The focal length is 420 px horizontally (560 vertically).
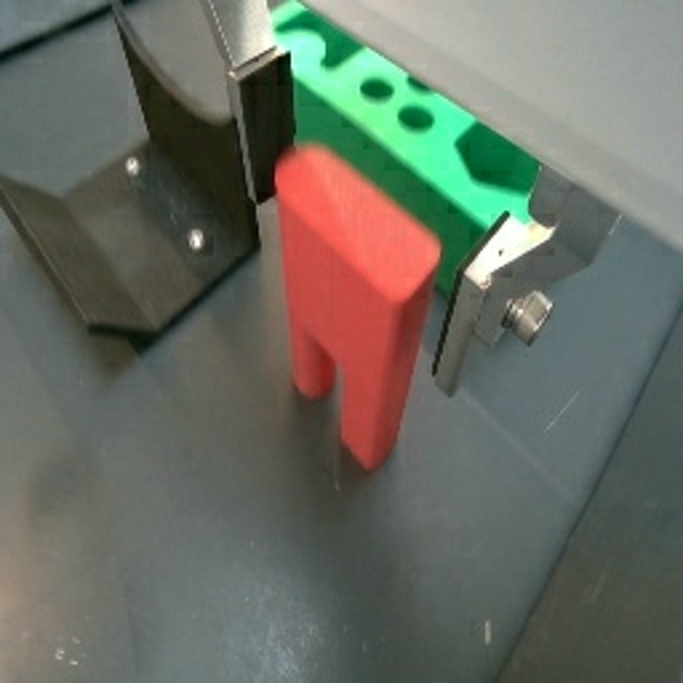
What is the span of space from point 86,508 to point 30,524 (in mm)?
25

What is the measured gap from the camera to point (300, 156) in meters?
0.153

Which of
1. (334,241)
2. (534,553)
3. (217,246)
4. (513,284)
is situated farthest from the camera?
(217,246)

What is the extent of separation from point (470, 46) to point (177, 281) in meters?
0.211

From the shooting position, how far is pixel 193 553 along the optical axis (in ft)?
0.614

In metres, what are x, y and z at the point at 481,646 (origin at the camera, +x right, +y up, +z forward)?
(0.062, -0.096, 0.172)

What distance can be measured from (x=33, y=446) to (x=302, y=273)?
160 millimetres

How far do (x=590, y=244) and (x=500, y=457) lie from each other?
142 mm

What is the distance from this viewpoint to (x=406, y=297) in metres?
0.125

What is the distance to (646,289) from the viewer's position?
0.848 ft

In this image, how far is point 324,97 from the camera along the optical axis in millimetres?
257

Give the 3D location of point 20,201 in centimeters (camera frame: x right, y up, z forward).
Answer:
(-18.1, 6.1, 23.7)

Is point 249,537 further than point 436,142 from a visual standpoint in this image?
No

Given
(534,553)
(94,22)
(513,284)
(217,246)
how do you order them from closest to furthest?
(513,284), (534,553), (217,246), (94,22)

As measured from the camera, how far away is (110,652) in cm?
17.0

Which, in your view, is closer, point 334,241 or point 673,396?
point 334,241

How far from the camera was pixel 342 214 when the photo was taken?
0.452 ft

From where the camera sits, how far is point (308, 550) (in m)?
0.188

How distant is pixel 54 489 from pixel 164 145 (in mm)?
183

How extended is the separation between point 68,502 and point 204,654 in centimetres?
8.7

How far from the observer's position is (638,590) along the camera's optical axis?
153 millimetres

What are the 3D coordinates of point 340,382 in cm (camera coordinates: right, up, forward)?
(0.4, -1.7, 22.7)
